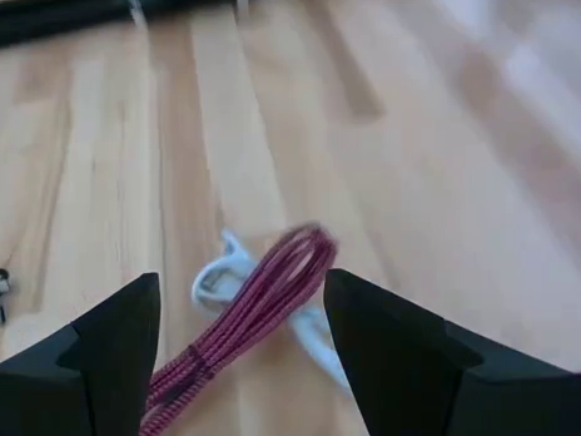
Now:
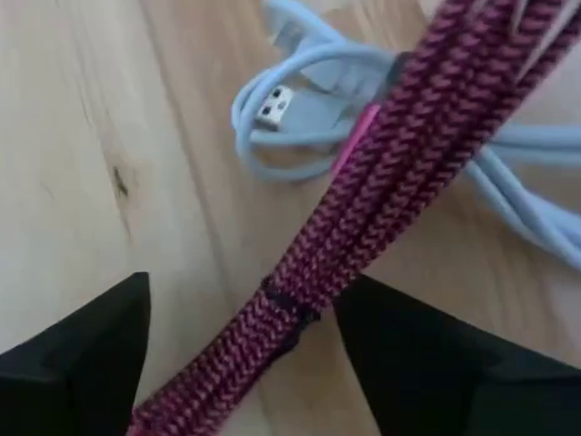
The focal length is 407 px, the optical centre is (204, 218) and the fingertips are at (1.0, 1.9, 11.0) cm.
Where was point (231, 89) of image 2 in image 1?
[196, 266]
